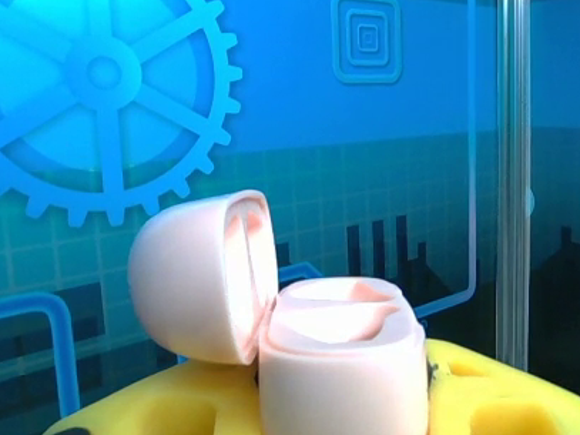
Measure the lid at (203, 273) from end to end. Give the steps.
Real size: about 2.1 cm
Edges: (203, 200), (203, 360)
Apparent size = 360 - 200 = 160 px
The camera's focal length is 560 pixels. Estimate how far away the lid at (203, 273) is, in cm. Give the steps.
Distance = focal length * real size / apparent size = 560 * 2.1 / 160 = 7.3 cm
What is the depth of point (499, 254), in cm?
90.2
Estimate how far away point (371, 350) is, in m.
0.067
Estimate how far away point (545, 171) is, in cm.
85.7
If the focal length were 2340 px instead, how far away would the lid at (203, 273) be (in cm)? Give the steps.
Distance = focal length * real size / apparent size = 2340 * 2.1 / 160 = 30.7 cm
